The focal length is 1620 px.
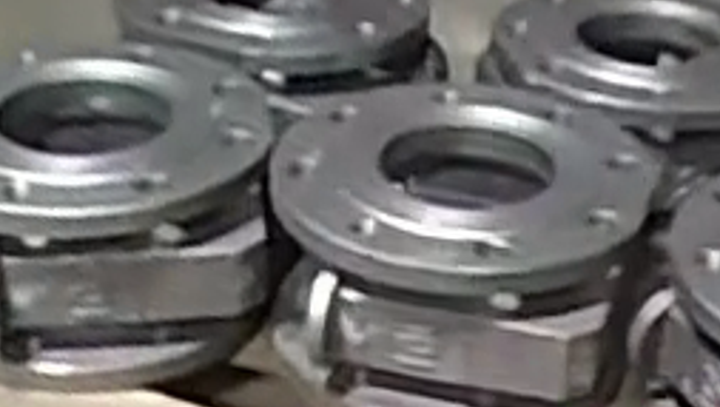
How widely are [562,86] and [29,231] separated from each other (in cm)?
34.8

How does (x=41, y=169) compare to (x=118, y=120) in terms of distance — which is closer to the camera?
(x=41, y=169)

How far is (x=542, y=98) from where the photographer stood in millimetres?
995

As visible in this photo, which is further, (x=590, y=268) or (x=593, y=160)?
(x=593, y=160)

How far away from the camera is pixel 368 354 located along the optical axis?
875mm

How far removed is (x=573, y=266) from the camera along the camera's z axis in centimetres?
84.6

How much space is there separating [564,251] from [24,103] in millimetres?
307

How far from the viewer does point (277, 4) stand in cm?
119.0

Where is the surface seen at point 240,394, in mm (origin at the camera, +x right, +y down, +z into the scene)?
(-77, 124, 1065)

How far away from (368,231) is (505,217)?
0.252 ft

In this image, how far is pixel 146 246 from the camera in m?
0.881

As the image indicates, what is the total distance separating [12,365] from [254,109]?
0.208 metres

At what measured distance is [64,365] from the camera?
0.902 meters

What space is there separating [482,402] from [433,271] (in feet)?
0.297

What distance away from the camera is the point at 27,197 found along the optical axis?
869mm

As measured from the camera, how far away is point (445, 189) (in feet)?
3.433

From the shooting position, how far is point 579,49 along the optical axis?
1084 mm

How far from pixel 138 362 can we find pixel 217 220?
0.097 meters

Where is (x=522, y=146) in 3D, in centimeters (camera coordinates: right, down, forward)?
(9.5, -3.4, 95.6)

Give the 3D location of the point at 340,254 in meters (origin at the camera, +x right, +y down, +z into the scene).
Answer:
(-0.010, 0.027, 0.847)
